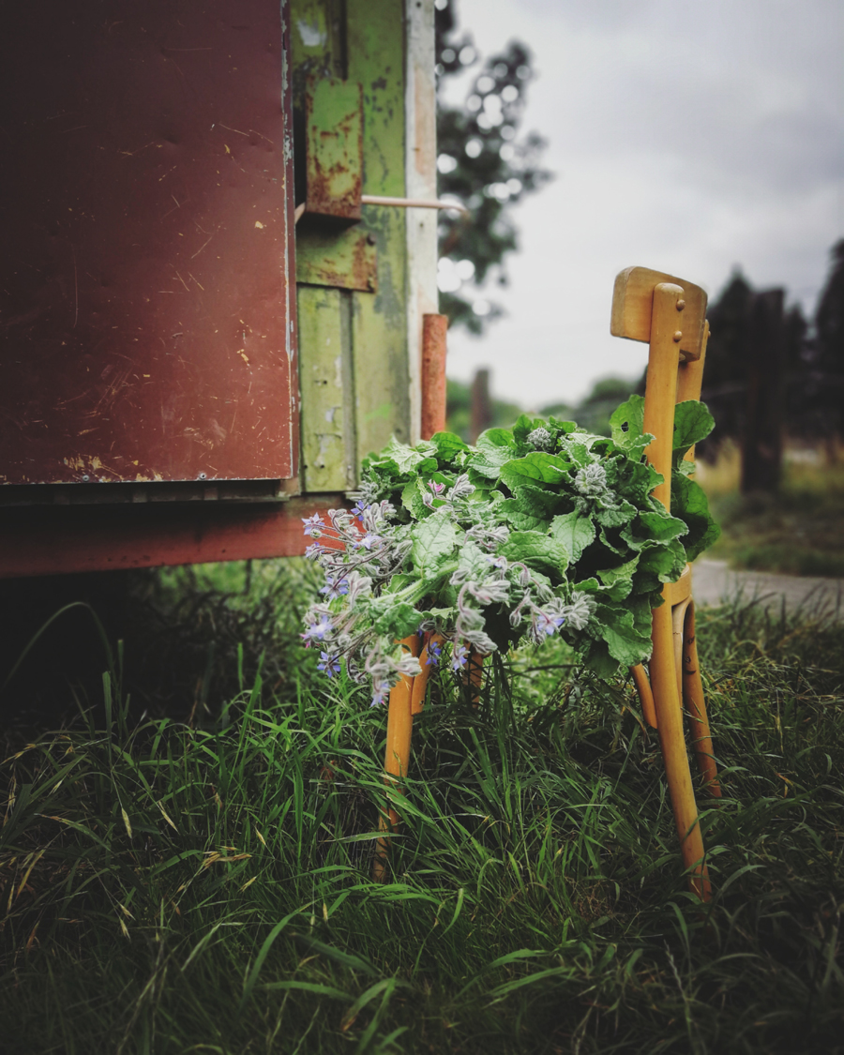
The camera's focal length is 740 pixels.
Q: Could you tell me whether the chair leg at pixel 675,751 would fit into a gap 6.9 cm wide?
A: Yes
Q: What's the end-to-end length of the wooden chair at pixel 673,621 in cm?
A: Somewhere around 76 cm.
